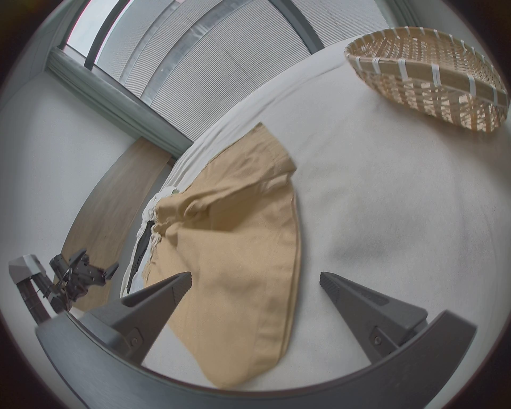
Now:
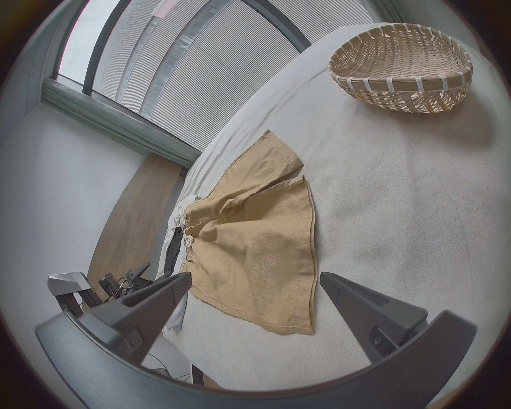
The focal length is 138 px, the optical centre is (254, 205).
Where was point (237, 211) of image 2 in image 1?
[204, 216]
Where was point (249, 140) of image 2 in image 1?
[238, 133]
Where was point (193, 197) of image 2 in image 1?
[171, 190]
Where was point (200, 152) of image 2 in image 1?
[191, 142]
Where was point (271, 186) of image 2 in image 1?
[247, 192]
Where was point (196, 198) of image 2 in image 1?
[174, 191]
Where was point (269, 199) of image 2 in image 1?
[242, 208]
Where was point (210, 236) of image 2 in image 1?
[172, 241]
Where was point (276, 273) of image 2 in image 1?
[231, 322]
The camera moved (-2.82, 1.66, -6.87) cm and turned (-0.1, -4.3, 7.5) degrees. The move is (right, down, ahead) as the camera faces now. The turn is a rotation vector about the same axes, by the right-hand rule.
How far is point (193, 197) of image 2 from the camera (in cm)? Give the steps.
Same point in image 1: (171, 190)
Lens distortion: too large to triangulate
Estimated depth ≈ 64.3 cm
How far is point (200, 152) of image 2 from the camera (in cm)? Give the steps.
Same point in image 1: (191, 142)
Lens distortion: too large to triangulate
Estimated depth ≈ 131.3 cm
